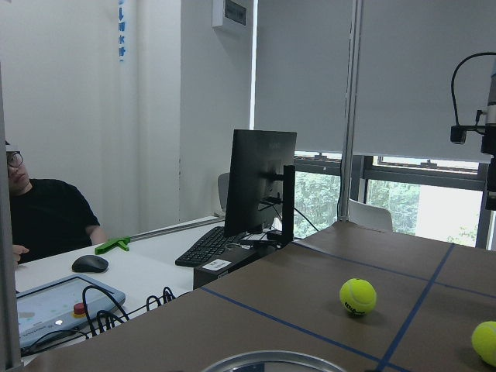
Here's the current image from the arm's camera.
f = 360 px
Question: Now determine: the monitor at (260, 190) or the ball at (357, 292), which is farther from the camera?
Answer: monitor

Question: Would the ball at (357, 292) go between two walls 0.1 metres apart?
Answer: yes

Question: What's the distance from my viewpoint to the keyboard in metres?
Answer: 1.36

